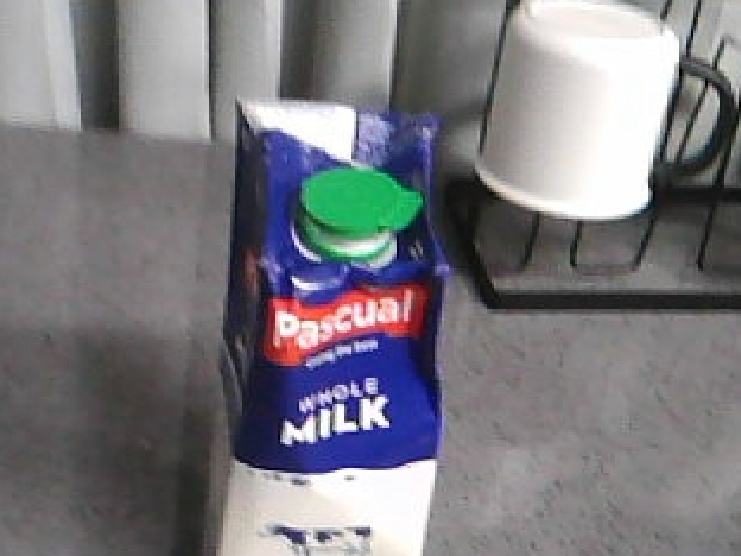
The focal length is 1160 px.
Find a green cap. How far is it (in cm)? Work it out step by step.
Location: (350, 207)
Edges: (305, 213), (416, 213)
Size in the image = 416 − 305 = 111 px
Actual size ≈ 3.2 cm
Depth = focal length × actual size / size in the image = 1160 × 3.2 / 111 = 33.4 cm
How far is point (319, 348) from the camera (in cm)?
34.6
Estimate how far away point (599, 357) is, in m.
0.636
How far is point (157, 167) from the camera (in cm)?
72.0
